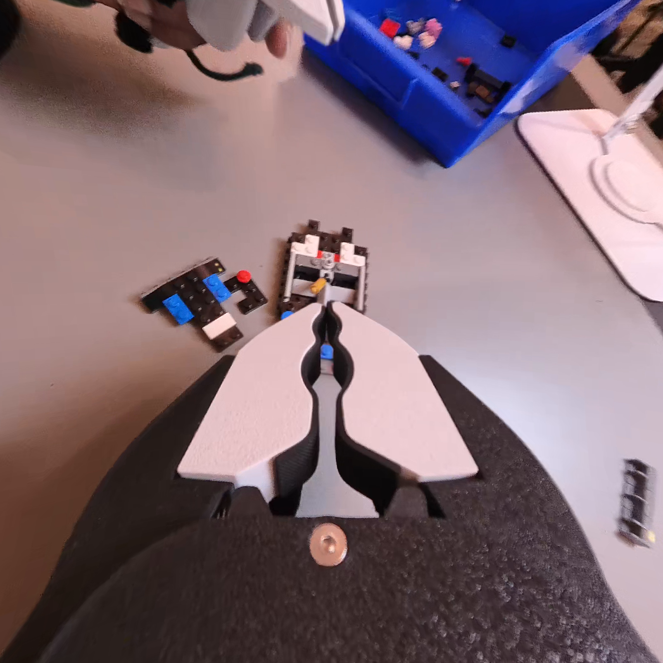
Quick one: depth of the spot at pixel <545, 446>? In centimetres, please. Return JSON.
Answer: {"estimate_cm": 20.1}
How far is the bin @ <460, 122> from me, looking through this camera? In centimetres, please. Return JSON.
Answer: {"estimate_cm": 22.7}
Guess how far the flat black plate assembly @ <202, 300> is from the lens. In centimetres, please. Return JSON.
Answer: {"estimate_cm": 17.6}
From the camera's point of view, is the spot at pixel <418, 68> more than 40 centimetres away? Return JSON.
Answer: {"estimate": false}
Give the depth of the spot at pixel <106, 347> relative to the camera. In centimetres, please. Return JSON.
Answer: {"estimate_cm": 16.3}
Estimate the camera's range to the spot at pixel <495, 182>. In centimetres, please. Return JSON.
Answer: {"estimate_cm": 28.4}
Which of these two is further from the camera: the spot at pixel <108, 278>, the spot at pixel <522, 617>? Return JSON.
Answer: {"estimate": "spot at pixel <108, 278>"}
